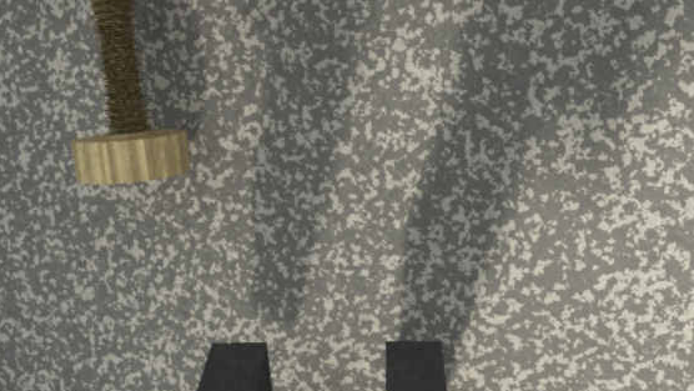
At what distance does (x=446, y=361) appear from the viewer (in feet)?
0.42

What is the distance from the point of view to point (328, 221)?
0.421 ft

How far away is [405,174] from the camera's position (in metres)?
0.12

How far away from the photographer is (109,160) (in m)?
0.12

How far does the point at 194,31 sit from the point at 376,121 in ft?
0.12

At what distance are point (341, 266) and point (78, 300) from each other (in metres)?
0.06

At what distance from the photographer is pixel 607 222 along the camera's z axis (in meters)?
0.12

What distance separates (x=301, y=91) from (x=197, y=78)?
0.78 inches

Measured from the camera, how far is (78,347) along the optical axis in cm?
15.0

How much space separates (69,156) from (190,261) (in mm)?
32

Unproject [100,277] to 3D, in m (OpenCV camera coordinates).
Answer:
(-0.050, 0.017, 0.145)

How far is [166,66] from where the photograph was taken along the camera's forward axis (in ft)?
0.43

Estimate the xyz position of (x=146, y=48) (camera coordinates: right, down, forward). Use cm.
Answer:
(-3.6, -2.7, 13.1)

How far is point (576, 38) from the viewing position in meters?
0.11
